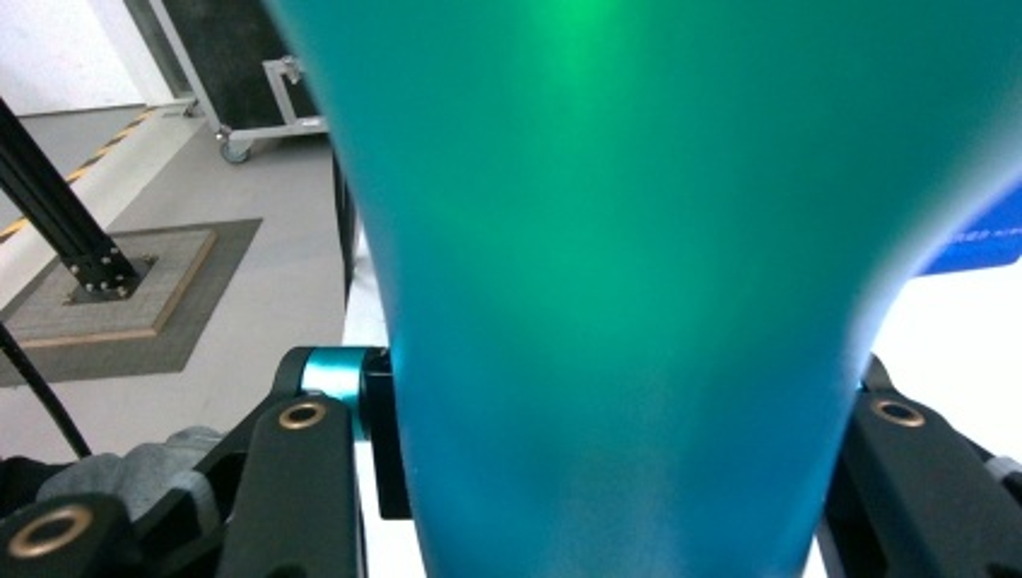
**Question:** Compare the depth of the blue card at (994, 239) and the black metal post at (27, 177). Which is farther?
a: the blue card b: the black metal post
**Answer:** b: the black metal post

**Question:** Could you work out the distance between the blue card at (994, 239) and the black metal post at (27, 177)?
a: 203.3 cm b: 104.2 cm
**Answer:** a: 203.3 cm

